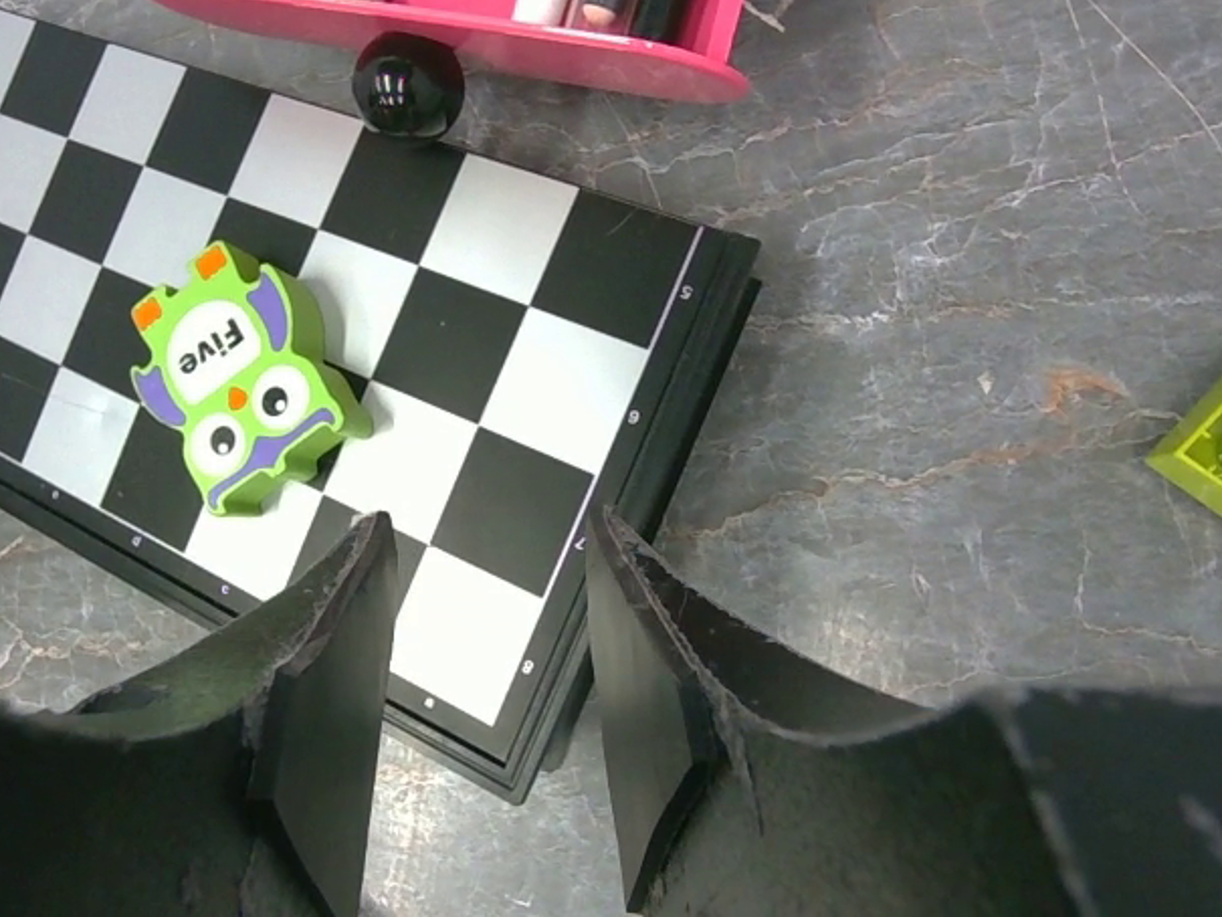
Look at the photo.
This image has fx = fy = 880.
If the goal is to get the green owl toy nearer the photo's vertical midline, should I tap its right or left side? left
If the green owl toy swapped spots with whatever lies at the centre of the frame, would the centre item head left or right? left
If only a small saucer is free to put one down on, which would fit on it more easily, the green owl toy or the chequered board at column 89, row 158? the green owl toy
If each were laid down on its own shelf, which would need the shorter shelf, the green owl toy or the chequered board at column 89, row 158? the green owl toy
